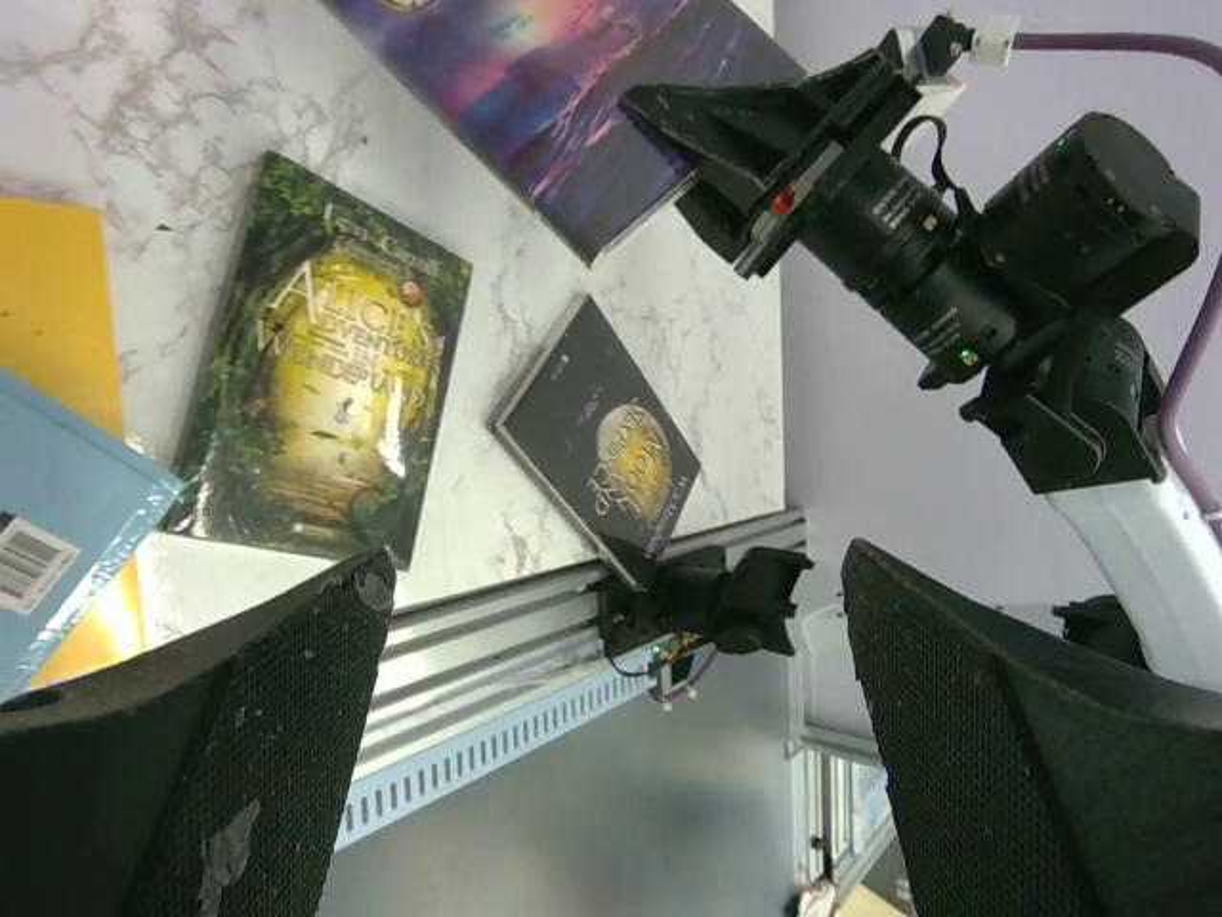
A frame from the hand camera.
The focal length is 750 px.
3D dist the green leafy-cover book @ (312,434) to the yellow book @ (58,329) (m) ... 0.13
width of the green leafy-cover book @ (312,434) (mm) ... 145
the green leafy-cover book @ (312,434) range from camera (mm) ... 433
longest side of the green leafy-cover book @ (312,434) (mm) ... 213
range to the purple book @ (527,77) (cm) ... 36
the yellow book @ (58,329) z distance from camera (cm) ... 34
